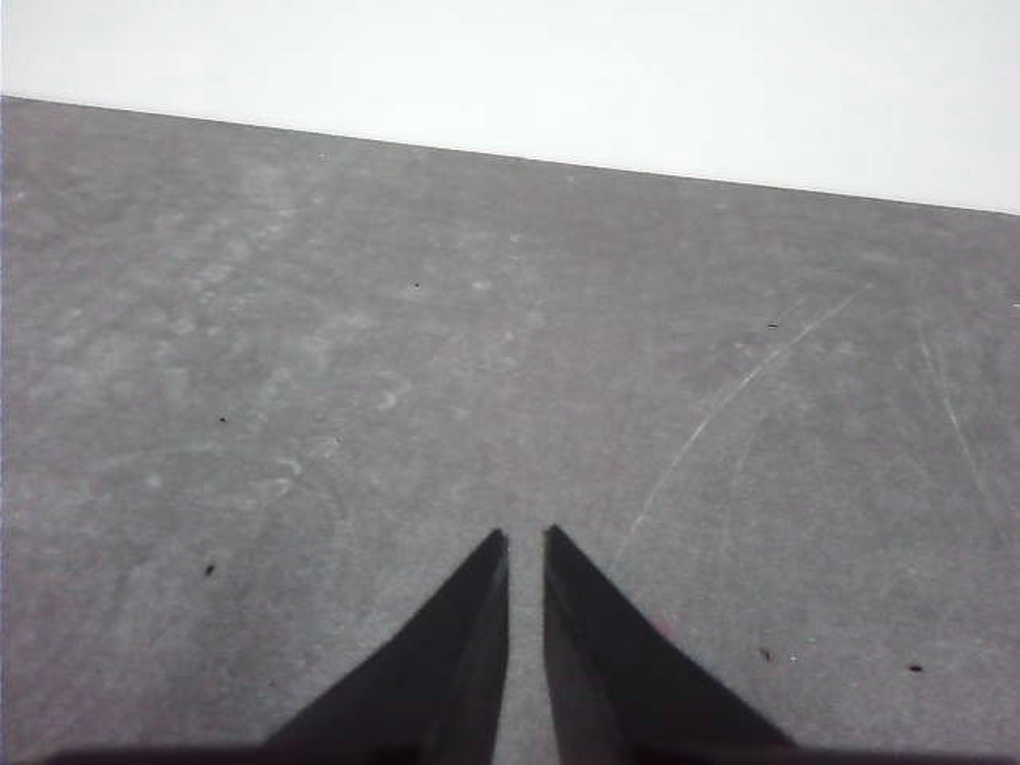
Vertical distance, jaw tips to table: 11.5cm
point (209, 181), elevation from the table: 0.0cm
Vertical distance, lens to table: 20.8cm
